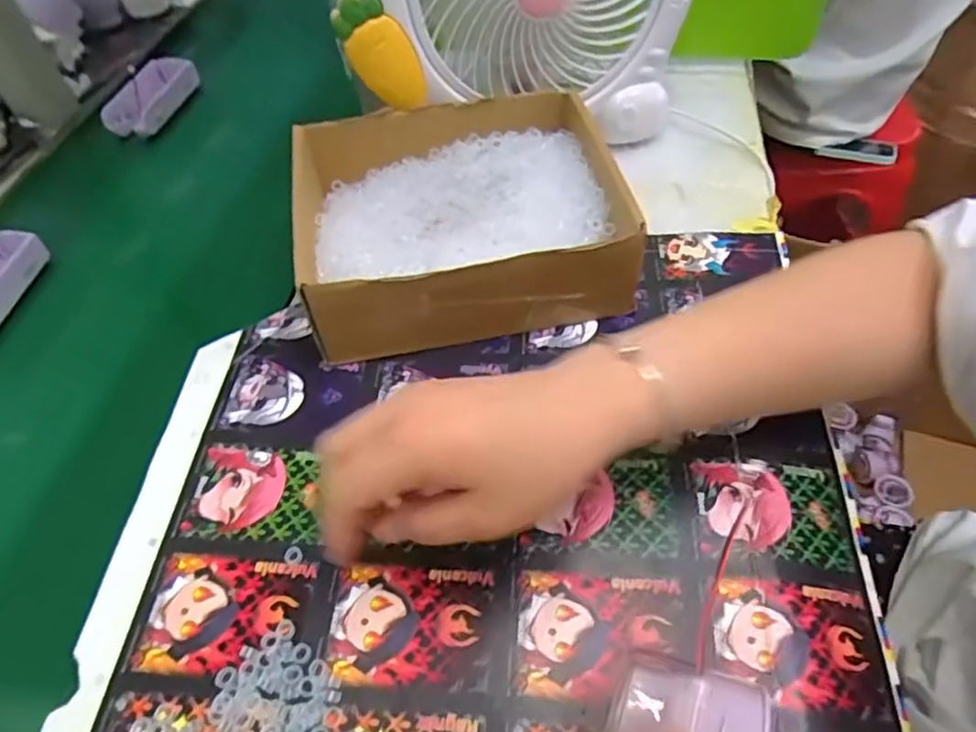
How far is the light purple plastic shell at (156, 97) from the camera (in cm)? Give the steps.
Endpoints: (188, 59), (115, 134)
Actual size ≈ 10.3 cm
Size in pixels = √((188 − 115)² + (134 − 59)²) = 105 px
Focal length ≈ 650 px
Depth = focal length × actual size ÷ size in pixels = 650 × 10.3 ÷ 105 = 63.8 cm
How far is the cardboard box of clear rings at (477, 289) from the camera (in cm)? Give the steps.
Endpoints: (292, 267), (642, 212)
Actual size ≈ 24.4 cm
Size in pixels = √((642 − 292)² + (267 − 212)²) = 354 px
Depth = focal length × actual size ÷ size in pixels = 650 × 24.4 ÷ 354 = 44.8 cm
